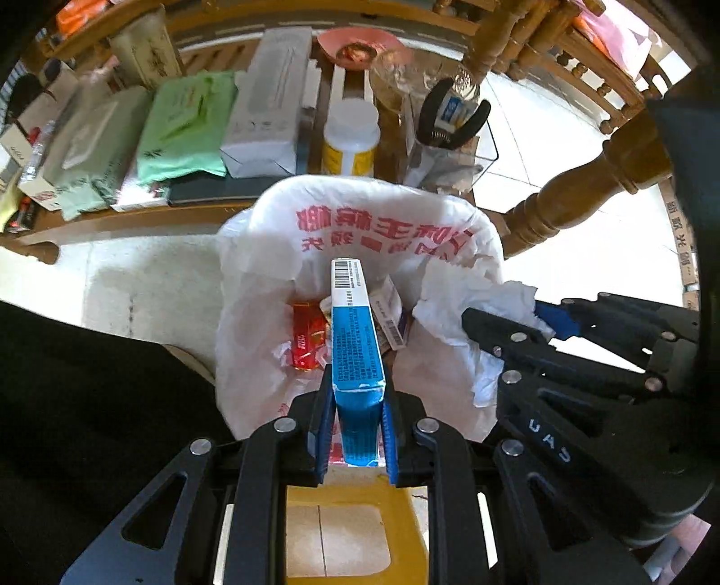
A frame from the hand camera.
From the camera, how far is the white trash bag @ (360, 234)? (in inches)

11 in

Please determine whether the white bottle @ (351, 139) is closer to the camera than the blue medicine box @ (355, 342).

no

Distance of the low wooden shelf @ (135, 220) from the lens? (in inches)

10 in

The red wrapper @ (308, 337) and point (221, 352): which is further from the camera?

the red wrapper @ (308, 337)

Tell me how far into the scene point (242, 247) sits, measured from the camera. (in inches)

8 in

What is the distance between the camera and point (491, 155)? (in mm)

200 mm

